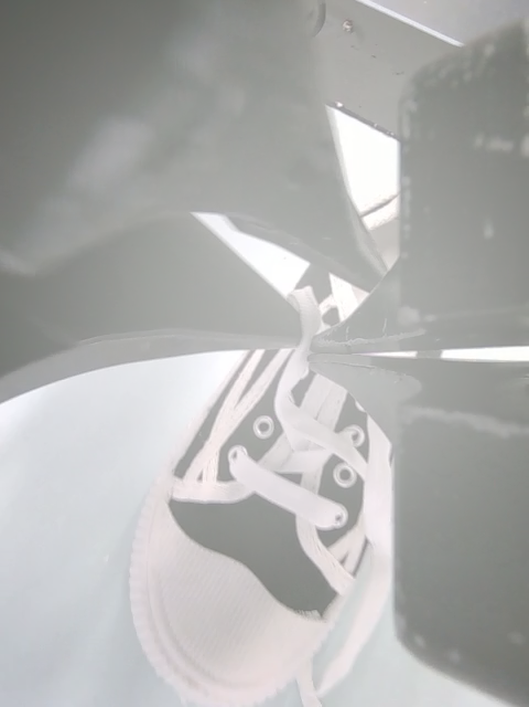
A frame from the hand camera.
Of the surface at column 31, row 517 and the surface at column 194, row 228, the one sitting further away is the surface at column 31, row 517.
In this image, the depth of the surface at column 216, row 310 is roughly 10.9 cm.
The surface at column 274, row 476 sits 16.1 cm from the camera.
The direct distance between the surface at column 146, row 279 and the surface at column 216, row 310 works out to 2.1 cm.
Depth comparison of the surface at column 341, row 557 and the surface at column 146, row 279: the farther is the surface at column 341, row 557.
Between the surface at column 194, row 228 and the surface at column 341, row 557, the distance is 12.9 cm.
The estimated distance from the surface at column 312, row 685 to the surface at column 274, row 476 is 10.1 cm.
